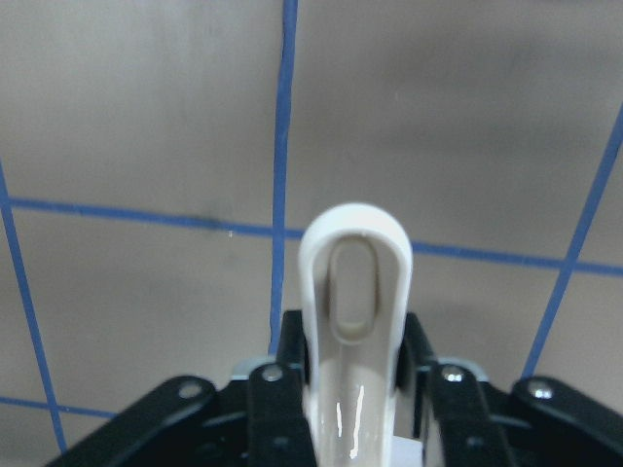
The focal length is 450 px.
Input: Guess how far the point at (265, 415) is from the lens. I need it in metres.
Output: Approximately 0.089 metres.
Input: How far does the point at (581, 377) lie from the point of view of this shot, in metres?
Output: Approximately 0.392 metres.
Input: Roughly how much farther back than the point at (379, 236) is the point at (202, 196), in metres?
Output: Approximately 0.231 metres.
